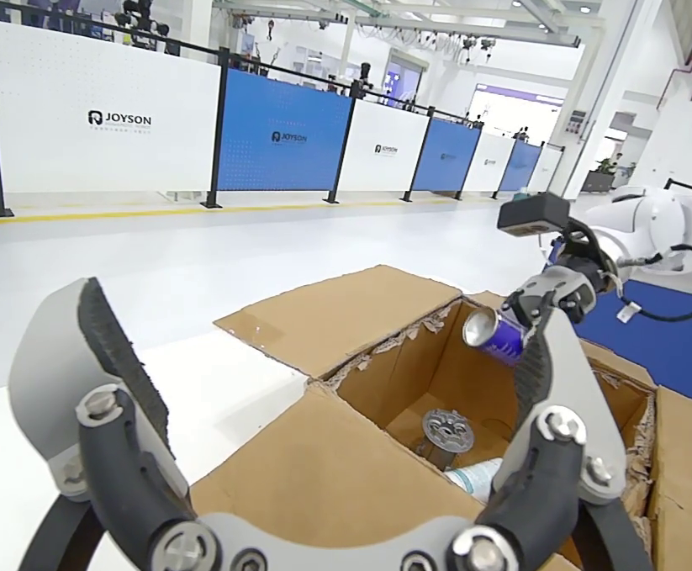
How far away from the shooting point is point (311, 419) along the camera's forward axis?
26.9 centimetres

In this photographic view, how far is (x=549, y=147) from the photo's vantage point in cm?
759.1

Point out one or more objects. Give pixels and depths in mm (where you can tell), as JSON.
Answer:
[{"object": "spray can", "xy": [493, 335], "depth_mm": 466}, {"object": "white bottle", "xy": [478, 478]}]

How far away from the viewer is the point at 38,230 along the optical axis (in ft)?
7.143

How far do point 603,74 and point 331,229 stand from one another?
6.568 metres

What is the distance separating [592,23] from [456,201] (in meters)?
4.435

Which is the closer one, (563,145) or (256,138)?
(256,138)

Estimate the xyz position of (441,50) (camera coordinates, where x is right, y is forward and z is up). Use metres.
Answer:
(1.930, 8.188, 4.760)

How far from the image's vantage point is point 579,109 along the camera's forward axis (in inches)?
291.44

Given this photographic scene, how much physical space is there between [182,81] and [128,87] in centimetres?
37.6

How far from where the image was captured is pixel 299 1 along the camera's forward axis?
7.694 metres

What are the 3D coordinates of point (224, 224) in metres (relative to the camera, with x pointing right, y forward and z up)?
(-0.919, 3.014, 0.462)

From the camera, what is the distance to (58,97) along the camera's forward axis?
2.218 m

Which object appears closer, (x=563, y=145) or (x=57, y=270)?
(x=57, y=270)

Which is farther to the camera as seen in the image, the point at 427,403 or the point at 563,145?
the point at 563,145

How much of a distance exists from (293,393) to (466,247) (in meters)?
3.819

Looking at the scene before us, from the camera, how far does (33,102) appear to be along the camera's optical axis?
2.141m

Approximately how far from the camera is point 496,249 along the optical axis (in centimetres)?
435.1
